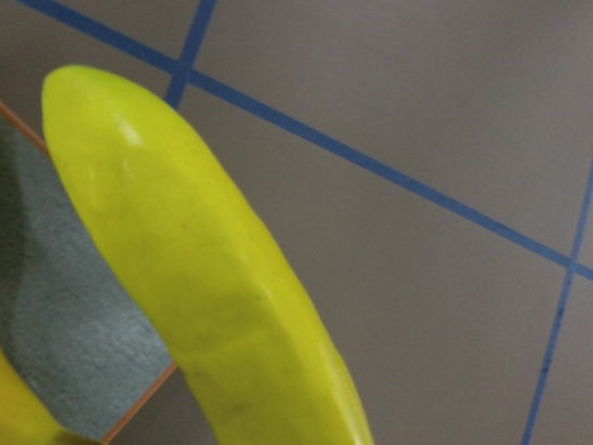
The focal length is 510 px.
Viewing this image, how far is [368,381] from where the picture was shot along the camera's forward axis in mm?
403

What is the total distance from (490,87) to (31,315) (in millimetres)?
395

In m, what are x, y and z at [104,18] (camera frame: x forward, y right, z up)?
(0.305, -0.117, 0.125)

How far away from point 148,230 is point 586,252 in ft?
1.653

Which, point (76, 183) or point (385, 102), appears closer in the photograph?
point (76, 183)

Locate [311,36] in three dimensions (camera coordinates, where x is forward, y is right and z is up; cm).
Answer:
(36.8, 1.1, 13.5)

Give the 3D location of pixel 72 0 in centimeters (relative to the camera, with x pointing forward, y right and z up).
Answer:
(29.7, -13.4, 13.3)

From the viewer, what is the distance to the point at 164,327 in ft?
0.458

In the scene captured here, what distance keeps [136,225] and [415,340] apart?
1.110 ft

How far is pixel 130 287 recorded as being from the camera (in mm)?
141

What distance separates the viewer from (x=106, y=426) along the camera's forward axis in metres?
0.266

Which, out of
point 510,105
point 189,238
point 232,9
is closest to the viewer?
point 189,238

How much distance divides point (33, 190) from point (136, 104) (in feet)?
0.470

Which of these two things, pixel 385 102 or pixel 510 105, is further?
pixel 510 105

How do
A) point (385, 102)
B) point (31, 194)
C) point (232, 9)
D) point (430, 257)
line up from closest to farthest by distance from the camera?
point (31, 194) → point (232, 9) → point (385, 102) → point (430, 257)

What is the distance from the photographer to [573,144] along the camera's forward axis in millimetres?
497

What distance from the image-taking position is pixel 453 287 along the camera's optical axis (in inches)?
17.23

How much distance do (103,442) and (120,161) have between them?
195 millimetres

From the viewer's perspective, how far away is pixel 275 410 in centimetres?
13.7

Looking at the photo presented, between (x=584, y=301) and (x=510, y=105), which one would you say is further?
(x=584, y=301)

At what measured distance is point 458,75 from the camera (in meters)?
0.431

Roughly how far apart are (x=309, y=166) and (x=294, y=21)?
104 millimetres

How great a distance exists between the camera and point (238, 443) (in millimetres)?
141
